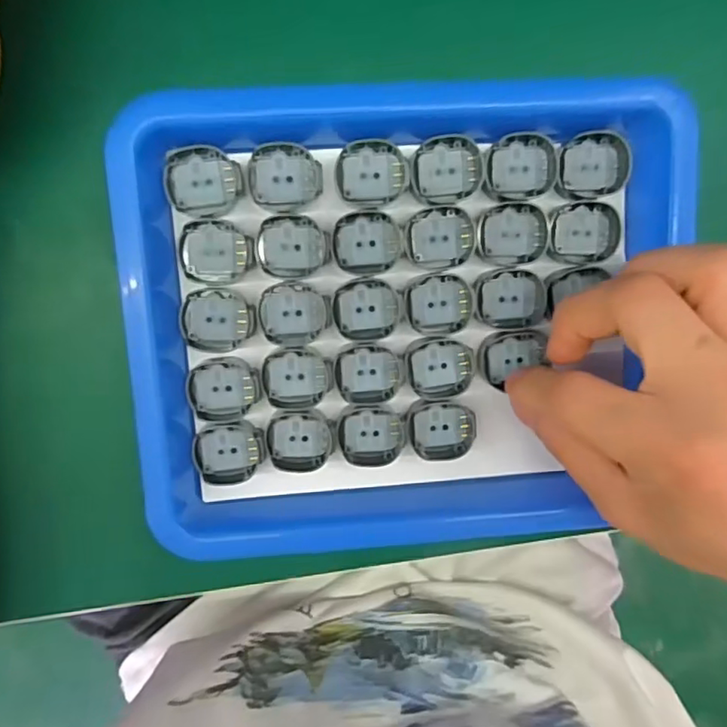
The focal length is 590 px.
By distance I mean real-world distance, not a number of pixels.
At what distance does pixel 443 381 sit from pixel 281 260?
0.082m

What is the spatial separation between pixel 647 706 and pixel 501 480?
0.178 meters

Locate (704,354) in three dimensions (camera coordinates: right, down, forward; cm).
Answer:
(10.5, -0.3, 18.0)

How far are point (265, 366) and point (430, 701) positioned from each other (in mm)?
188

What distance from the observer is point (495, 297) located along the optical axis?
9.49 inches

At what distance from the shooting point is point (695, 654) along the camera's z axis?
1.098 metres

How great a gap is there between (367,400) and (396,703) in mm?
157

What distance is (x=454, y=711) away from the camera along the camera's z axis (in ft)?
0.926

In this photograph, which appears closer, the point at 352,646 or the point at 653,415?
the point at 653,415

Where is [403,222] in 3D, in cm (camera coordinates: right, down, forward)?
(1.6, -5.6, 23.2)

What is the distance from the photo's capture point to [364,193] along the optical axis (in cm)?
23.0

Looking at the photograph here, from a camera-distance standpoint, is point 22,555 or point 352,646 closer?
point 22,555

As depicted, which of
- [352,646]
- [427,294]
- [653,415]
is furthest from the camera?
[352,646]

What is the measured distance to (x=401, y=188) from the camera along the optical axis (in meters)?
0.230

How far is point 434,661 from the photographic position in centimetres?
30.7

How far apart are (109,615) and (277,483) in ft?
0.665

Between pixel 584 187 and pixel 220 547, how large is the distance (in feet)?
0.678

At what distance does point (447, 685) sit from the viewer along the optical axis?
11.71 inches

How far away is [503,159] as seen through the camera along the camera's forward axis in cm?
23.2

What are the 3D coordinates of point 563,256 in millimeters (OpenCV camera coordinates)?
(81, -44, 240)

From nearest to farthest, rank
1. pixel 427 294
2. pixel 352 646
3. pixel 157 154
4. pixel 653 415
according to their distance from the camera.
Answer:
pixel 653 415 → pixel 157 154 → pixel 427 294 → pixel 352 646

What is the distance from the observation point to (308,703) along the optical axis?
0.274m
